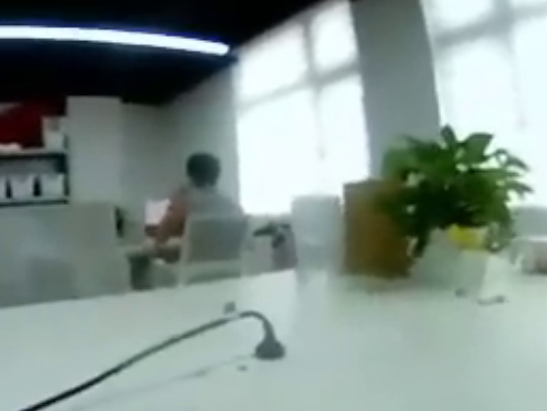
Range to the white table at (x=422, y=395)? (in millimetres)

around 383 millimetres

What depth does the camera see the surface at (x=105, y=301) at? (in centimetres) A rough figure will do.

around 89 centimetres

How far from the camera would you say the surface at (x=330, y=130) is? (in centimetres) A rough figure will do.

around 365 centimetres

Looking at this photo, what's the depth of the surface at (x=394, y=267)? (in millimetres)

around 1112 millimetres

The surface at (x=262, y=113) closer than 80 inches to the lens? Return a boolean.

false

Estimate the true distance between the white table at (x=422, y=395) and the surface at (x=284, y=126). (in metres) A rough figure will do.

around 3.84 metres

